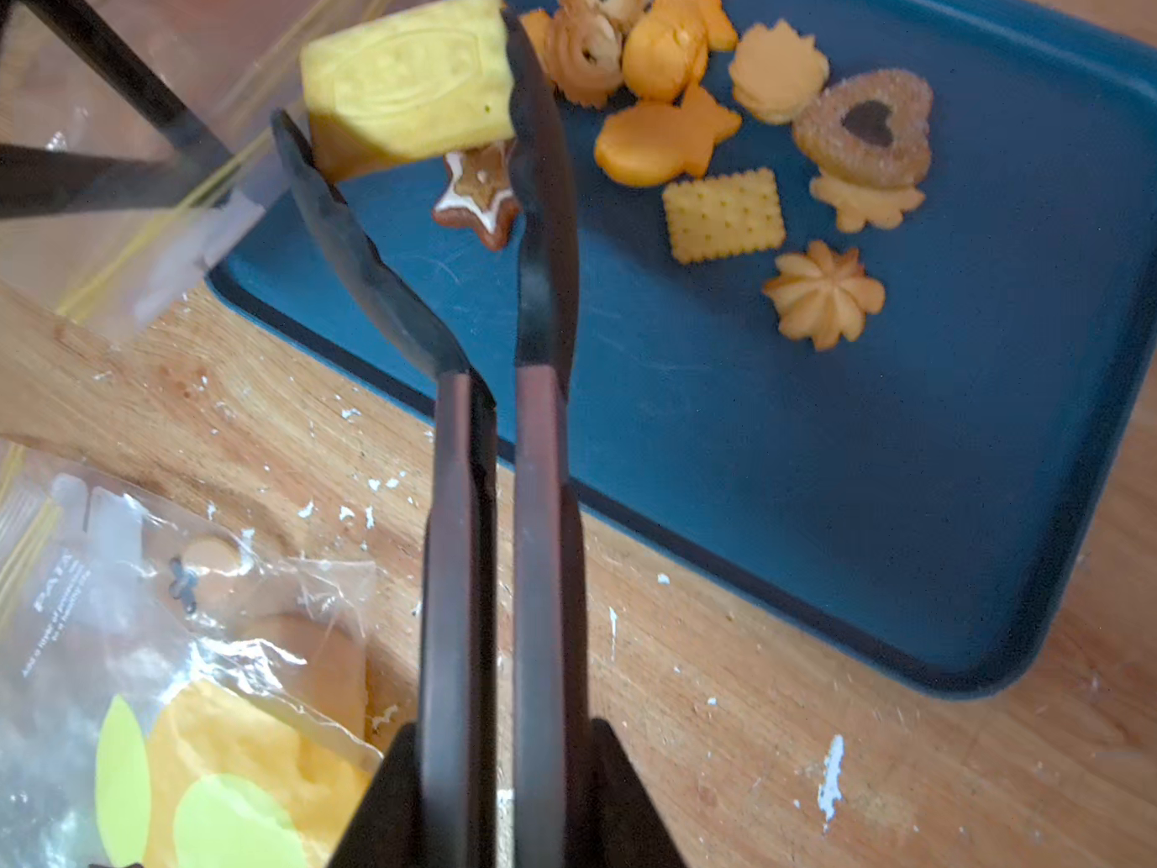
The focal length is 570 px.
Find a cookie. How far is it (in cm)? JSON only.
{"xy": [862, 129], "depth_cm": 22.6}
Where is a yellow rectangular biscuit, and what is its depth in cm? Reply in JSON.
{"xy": [408, 80], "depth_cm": 12.4}
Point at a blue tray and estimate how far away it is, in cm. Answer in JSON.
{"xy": [879, 482], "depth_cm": 23.0}
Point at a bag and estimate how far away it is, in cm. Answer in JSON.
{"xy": [117, 776], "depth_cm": 20.0}
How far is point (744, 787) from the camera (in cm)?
22.1
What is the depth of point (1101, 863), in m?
0.207
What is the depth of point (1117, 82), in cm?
24.8
